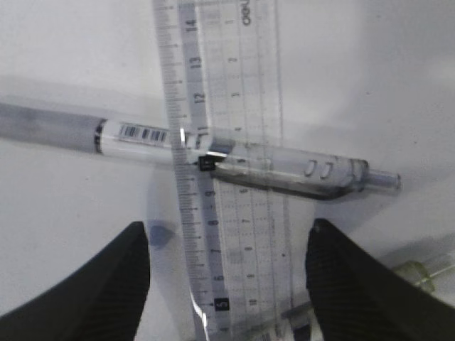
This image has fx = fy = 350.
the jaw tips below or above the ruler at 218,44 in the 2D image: below
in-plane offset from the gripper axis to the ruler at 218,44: 0.002m left, 0.060m up
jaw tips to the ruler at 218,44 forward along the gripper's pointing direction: 0.014m
